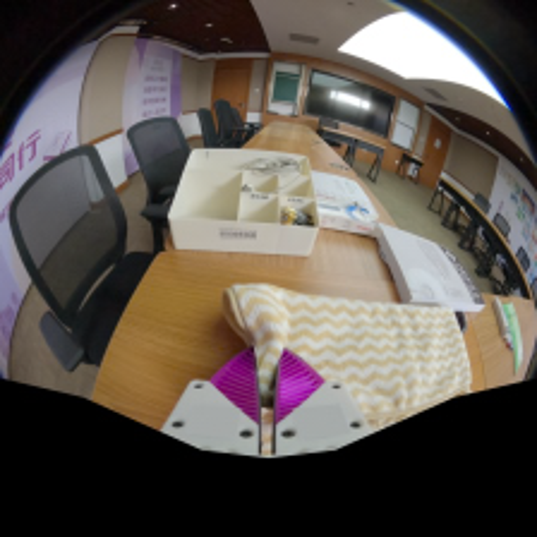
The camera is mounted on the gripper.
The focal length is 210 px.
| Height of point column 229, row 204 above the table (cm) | 2.9 |
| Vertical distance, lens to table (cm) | 20.4 |
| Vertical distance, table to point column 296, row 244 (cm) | 2.1 |
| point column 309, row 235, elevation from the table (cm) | 3.9 |
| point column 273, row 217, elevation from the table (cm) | 4.5 |
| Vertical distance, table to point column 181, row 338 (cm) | 0.0 |
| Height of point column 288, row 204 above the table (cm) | 6.1 |
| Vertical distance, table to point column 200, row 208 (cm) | 2.1 |
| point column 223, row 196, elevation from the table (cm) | 4.3 |
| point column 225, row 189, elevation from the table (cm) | 5.4 |
